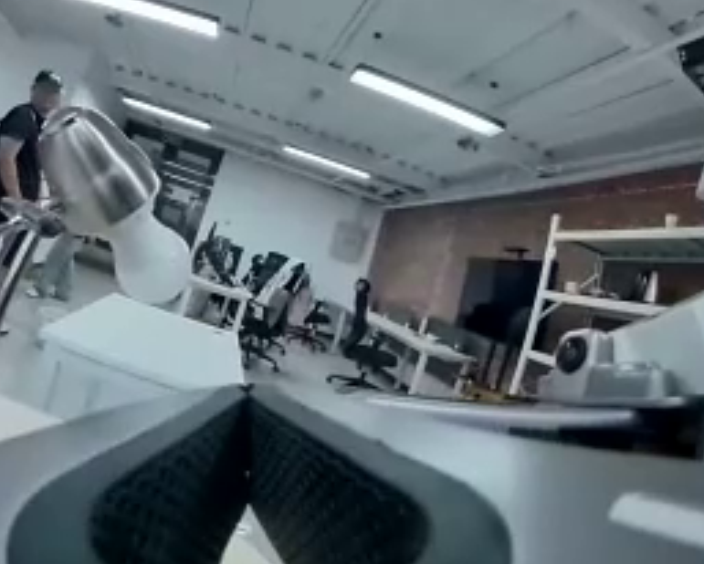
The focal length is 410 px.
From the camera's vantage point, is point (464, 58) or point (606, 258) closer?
point (464, 58)

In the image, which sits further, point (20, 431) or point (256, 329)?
point (256, 329)

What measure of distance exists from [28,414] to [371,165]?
15.514ft

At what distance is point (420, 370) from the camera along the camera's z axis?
415.2cm

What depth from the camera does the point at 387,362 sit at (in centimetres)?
455.6

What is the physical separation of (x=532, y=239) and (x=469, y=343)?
1.200 meters

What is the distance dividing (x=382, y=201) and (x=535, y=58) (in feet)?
9.682

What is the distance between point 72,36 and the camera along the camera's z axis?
128.41 inches

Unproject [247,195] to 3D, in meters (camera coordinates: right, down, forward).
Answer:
(-1.176, -0.974, 4.552)

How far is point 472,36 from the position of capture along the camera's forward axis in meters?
2.470

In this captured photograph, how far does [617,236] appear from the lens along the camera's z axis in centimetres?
253.3

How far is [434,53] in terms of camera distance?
2791 millimetres

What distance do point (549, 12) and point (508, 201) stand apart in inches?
105.38

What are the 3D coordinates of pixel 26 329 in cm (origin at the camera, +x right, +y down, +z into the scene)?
(-241.1, 48.7, 256.2)

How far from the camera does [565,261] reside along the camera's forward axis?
3547 millimetres

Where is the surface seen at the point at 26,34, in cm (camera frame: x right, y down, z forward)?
(-346.0, -260.2, 300.9)

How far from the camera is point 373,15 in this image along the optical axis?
8.046 ft

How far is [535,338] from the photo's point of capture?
3187 millimetres

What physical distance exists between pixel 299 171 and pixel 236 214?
0.936 meters

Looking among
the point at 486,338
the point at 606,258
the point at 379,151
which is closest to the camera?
the point at 606,258

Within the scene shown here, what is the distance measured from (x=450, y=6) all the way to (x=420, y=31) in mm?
365

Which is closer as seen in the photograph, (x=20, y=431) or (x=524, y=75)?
(x=20, y=431)

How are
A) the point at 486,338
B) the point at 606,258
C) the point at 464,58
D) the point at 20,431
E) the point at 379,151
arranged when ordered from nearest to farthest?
the point at 20,431, the point at 464,58, the point at 606,258, the point at 486,338, the point at 379,151
